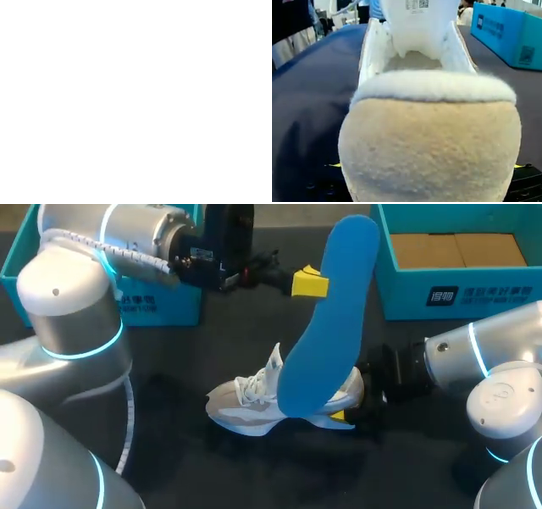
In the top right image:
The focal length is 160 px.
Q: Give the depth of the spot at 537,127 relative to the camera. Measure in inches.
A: 6.6 in
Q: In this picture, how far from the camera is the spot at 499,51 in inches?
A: 15.0 in
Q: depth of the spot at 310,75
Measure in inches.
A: 12.3 in
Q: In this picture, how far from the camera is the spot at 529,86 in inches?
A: 10.1 in
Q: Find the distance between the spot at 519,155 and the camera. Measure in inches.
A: 5.5 in
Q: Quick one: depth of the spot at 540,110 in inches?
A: 7.7 in
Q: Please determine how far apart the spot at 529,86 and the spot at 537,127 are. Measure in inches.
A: 5.1 in
